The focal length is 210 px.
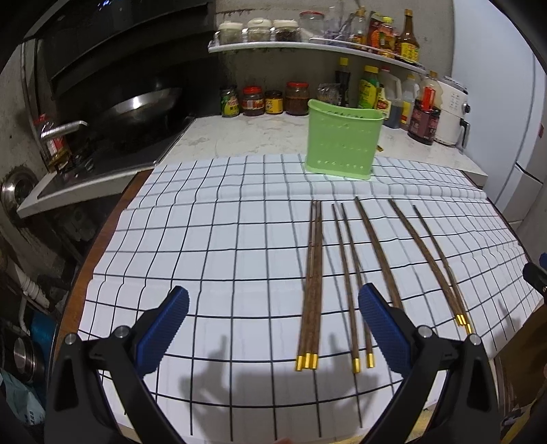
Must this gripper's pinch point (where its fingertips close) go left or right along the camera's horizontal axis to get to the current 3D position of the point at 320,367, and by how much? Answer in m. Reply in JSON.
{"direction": "right", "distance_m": 0.046}

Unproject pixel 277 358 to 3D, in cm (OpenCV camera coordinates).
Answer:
(0.5, 12.4, 17.7)

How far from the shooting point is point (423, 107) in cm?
51.1

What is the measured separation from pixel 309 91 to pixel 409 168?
50.1 cm

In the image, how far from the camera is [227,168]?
42.1 centimetres

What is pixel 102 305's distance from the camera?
0.197 metres

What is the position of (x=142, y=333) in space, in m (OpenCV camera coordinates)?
(-0.051, 0.041, 0.064)

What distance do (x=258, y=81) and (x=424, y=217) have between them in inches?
28.69

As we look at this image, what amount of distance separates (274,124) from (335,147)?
35.5 cm

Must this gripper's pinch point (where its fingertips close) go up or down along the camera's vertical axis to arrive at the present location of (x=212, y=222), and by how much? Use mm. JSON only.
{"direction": "up", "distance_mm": 46}

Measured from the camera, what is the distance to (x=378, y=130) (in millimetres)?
319

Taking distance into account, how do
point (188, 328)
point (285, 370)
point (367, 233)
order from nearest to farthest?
point (285, 370)
point (188, 328)
point (367, 233)

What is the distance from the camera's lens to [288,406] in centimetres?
14.1

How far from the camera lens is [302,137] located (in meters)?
0.549

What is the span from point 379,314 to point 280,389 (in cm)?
13.7

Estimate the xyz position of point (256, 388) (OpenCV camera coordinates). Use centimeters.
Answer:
(-1.5, 14.7, 15.5)

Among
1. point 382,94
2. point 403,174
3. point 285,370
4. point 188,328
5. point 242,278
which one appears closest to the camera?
point 285,370

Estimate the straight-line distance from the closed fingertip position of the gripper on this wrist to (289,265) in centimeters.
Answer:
12.6

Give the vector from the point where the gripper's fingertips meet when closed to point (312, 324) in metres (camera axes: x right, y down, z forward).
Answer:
(0.041, 0.063, 0.070)

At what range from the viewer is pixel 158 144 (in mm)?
535

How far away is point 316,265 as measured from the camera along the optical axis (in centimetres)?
25.2

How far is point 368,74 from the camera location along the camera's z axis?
0.573 m

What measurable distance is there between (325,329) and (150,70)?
3.166 ft

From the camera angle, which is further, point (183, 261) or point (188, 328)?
point (183, 261)

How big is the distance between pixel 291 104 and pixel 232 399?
824 millimetres

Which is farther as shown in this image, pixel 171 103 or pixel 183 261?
pixel 171 103

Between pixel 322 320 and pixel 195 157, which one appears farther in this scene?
pixel 195 157
